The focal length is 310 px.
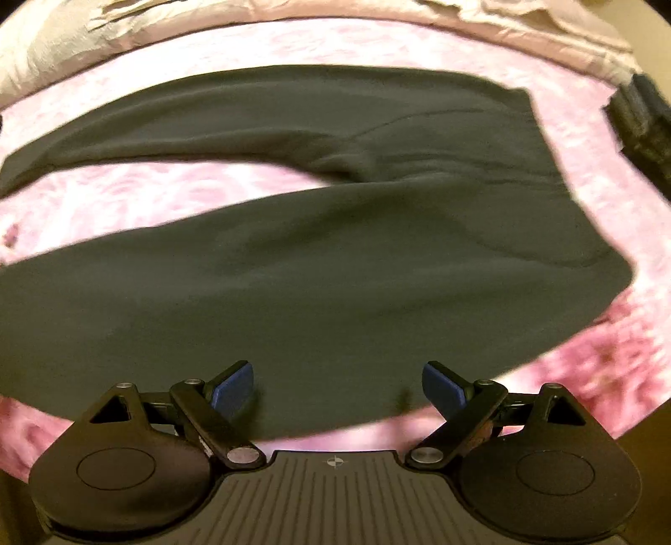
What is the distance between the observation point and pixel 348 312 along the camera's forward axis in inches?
8.53

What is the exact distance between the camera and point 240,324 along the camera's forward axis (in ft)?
0.692

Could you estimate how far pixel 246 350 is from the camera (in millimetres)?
205

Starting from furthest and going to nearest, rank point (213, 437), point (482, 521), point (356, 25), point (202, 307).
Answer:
point (356, 25) > point (202, 307) > point (213, 437) > point (482, 521)

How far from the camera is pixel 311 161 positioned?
10.66 inches

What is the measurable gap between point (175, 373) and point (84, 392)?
0.089m

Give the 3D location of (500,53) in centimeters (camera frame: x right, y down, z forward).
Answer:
(36.0, -51.0, 45.8)

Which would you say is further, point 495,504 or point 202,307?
point 202,307

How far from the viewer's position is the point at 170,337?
20.5cm

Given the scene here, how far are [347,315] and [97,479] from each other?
0.184 meters

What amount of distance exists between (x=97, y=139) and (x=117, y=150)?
59mm

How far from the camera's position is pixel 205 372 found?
0.649 feet

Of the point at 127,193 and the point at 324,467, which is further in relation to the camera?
the point at 127,193

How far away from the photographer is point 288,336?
21.0 centimetres

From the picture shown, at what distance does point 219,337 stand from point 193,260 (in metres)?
0.065

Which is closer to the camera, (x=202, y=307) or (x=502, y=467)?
(x=502, y=467)

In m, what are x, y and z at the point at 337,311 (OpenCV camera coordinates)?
(0.004, 0.011, 0.217)

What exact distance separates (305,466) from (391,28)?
26.26 inches

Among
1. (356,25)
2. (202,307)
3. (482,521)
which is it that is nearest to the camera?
(482,521)

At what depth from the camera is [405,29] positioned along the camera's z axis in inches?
17.38

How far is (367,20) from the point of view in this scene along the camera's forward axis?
44.3 cm

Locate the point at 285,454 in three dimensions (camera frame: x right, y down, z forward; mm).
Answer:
(-10, 34, 62)
